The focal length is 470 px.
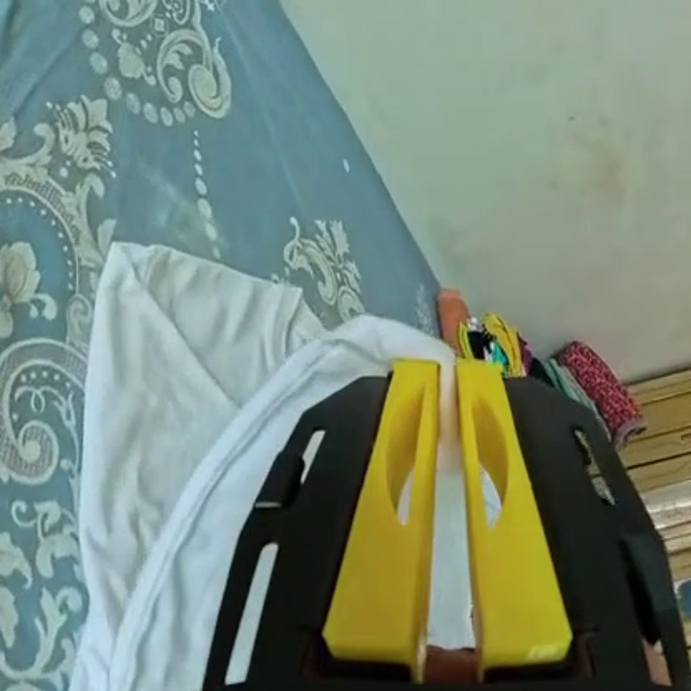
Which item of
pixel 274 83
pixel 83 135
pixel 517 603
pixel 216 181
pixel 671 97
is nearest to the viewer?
pixel 517 603

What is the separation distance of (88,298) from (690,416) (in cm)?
262.9

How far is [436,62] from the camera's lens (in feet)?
3.262

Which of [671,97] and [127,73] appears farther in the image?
[671,97]

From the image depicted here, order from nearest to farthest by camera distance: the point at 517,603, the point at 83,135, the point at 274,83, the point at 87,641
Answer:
1. the point at 517,603
2. the point at 87,641
3. the point at 83,135
4. the point at 274,83

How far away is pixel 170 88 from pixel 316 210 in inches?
14.33

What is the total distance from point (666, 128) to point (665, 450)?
5.569 feet

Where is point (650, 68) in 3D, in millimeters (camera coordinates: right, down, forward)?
(735, -738, 910)

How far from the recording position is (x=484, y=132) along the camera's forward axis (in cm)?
114.6

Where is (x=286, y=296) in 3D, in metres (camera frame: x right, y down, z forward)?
(-0.080, -0.066, 0.634)

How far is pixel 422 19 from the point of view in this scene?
0.906 metres

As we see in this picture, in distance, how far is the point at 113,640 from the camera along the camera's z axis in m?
0.275

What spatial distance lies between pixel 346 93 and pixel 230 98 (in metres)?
0.522

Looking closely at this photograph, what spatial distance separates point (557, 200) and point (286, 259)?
1.012 m

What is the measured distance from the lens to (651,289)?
1655mm

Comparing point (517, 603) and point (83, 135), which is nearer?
point (517, 603)

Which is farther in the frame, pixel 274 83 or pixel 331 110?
pixel 331 110

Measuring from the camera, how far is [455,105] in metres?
1.088

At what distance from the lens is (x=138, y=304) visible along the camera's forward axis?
40.7 centimetres

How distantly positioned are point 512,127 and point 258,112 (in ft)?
2.434

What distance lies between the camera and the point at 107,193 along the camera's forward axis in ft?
1.375

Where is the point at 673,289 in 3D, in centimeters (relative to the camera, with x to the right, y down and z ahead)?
(136.4, -26.3, 164.0)

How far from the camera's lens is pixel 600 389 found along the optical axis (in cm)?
172.7
